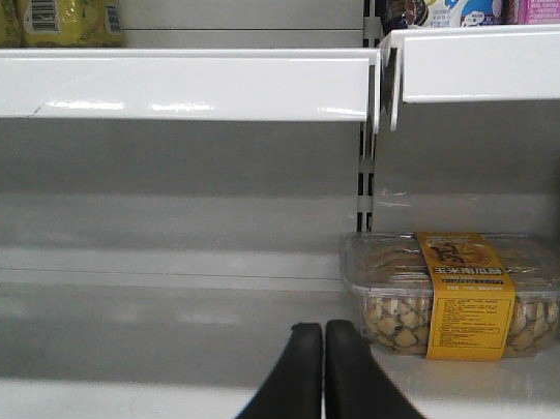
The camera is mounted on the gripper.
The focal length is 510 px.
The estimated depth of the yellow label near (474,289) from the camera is 45.6 cm.
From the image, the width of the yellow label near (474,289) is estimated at 6.9 cm.
